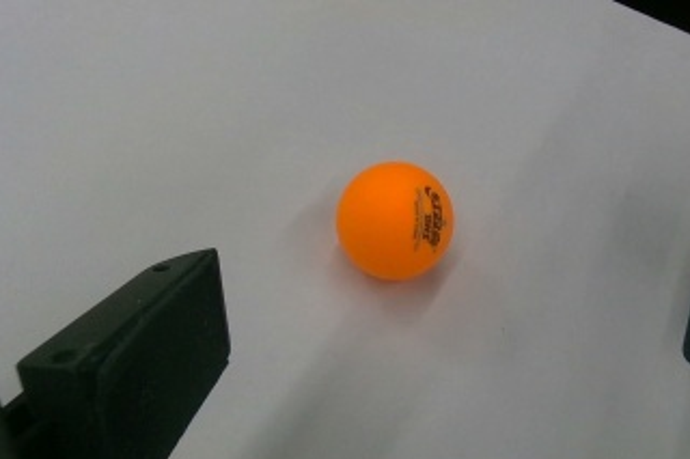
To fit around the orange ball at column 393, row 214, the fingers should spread 4 centimeters.
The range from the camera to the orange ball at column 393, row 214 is 14 centimeters.
